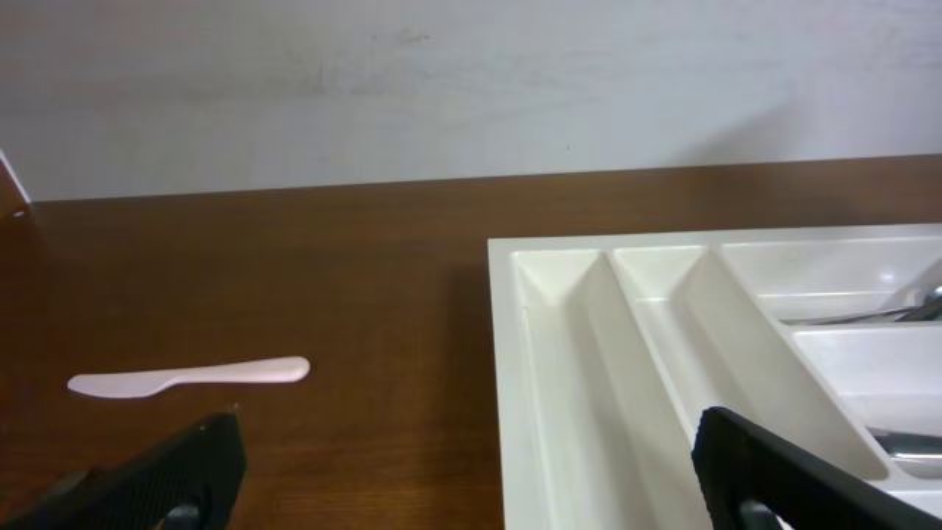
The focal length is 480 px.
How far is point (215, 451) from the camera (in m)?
0.086
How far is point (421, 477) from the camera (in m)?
0.270
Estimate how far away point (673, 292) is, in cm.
37.8
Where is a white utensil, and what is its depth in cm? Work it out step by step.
Pixel: (286, 368)
Endpoints: (71, 389), (307, 369)
Apparent size = √((307 - 71)² + (389 - 369)²) = 237 px
Real size ≈ 17.0 cm
Distance = focal length × real size / apparent size = 480 × 17.0 / 237 = 34.4 cm
